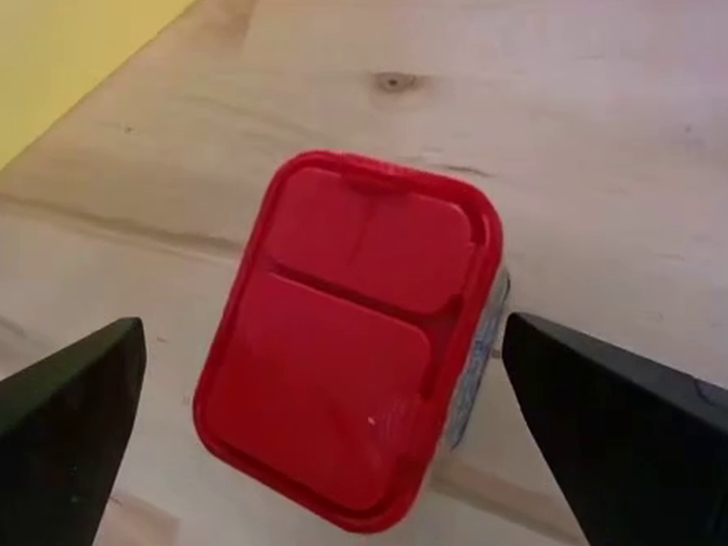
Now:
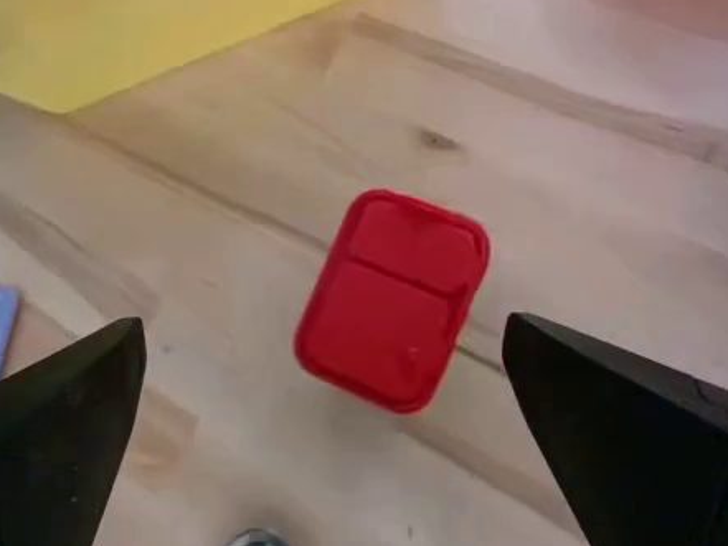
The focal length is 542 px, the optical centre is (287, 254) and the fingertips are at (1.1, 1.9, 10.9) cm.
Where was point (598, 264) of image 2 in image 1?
[671, 187]
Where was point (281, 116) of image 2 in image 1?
[204, 113]
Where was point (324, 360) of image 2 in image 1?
[242, 448]
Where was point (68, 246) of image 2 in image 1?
[10, 335]
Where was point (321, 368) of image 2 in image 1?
[246, 459]
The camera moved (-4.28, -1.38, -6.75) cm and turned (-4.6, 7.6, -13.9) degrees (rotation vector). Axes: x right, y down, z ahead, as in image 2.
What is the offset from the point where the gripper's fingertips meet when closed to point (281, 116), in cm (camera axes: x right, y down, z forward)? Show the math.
In image 1: (204, 113)
Lens distortion: small
Without the rotation = (204, 113) rotated by (4.6, -7.6, 13.9) degrees = (170, 36)
Parallax in x = 170 - 281 = -111 px
Pixels from centre = 170 - 287 = -117 px
Depth = (focal length × move right - pixels from centre × move ahead) / parallax = (542 × (-4.28) - (-117) × (-6.75)) / (-111) = (-2319.76 - 789.75) / (-111) = -3109.51 / (-111) = 28.0 cm
Right of the camera = (x - centre x) × depth / focal length = (281 - 287) × 28.0 / 542 = -0.3 cm
Down from the camera = (y - centre y) × depth / focal length = (116 - 254) × 28.0 / 542 = -7.1 cm
Offset = (right, down, depth) - fingertips = (-0.3, -7.1, 28.0) - (1.1, 1.9, 10.9) = (-1.4, -9.0, 17.1) cm
Between the fingers? no
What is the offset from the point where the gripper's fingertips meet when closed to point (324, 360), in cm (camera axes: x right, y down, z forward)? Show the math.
In image 1: (242, 448)
Lens distortion: small
Without the rotation = (242, 448) rotated by (4.6, -7.6, 13.9) degrees = (130, 380)
Parallax in x = 130 - 324 = -194 px
Pixels from centre = 130 - 287 = -157 px
Depth = (focal length × move right - pixels from centre × move ahead) / parallax = (542 × (-4.28) - (-157) × (-6.75)) / (-194) = (-2319.76 - 1059.75) / (-194) = -3379.51 / (-194) = 17.4 cm
Right of the camera = (x - centre x) × depth / focal length = (324 - 287) × 17.4 / 542 = 1.2 cm
Down from the camera = (y - centre y) × depth / focal length = (360 - 254) × 17.4 / 542 = 3.4 cm
Offset = (right, down, depth) - fingertips = (1.2, 3.4, 17.4) - (1.1, 1.9, 10.9) = (0.1, 1.5, 6.5) cm
Between the fingers? no
